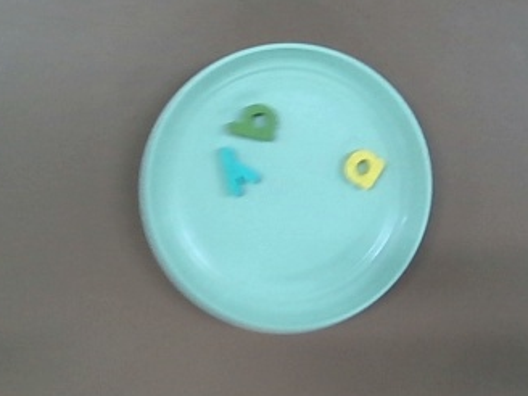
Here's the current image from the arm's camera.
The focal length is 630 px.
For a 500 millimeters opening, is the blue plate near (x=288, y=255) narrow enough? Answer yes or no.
yes

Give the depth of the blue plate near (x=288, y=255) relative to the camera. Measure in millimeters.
456 millimeters

